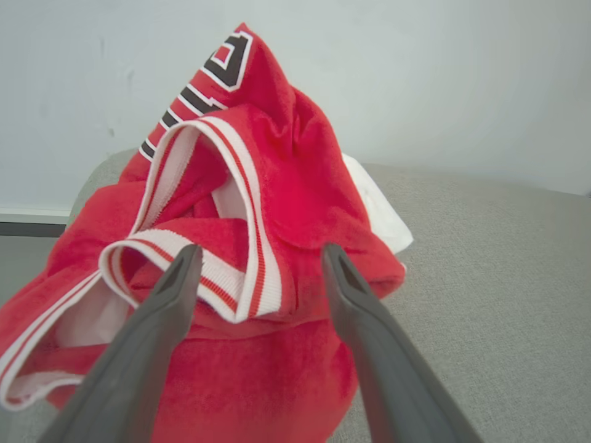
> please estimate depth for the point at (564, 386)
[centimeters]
21.8 cm
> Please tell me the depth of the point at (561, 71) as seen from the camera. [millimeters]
498 mm
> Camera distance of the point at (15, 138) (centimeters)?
42.4 cm
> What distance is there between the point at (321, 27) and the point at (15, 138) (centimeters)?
48.0 cm
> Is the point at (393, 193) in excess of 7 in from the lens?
yes
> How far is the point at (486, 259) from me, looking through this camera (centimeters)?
30.2 cm
